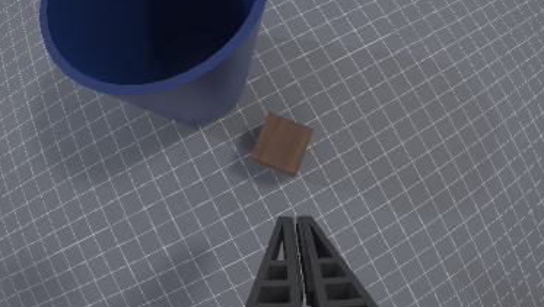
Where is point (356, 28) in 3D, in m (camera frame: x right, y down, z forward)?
(0.049, -0.070, 0.199)

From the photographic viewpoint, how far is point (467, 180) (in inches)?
7.45

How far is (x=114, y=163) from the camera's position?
187mm

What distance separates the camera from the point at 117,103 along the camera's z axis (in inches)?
7.53

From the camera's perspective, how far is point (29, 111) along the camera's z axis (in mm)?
190

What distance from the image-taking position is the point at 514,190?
0.19 metres

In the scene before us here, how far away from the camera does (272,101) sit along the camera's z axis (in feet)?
0.63

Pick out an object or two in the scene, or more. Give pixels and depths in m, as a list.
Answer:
- cup (161, 5): 0.163 m
- block (282, 145): 0.168 m

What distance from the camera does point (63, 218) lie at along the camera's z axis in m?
0.18

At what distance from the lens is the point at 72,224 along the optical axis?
18.2cm

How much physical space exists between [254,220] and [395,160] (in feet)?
0.26

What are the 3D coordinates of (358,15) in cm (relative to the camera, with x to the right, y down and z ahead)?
(5.0, -7.9, 20.1)
